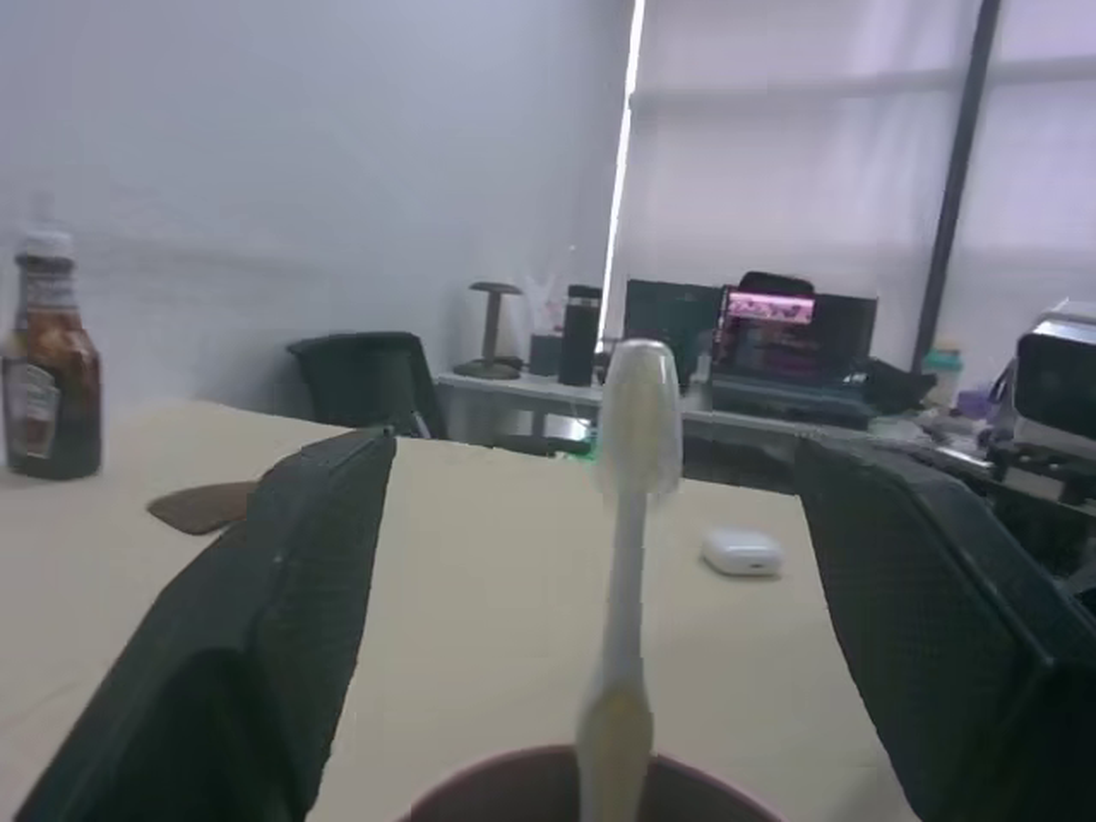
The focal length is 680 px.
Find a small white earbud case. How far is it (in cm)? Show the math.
Pixel: (740, 550)
Edge pixels: (700, 550), (781, 556)
Size in the image = √((781 − 700)² + (556 − 550)²) = 81 px
Physical size ≈ 5.9 cm
Distance from the camera = focal length × physical size / size in the image = 680 × 5.9 / 81 = 49.5 cm
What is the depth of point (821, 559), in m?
0.094
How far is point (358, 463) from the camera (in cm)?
8.5
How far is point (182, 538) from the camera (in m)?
0.487
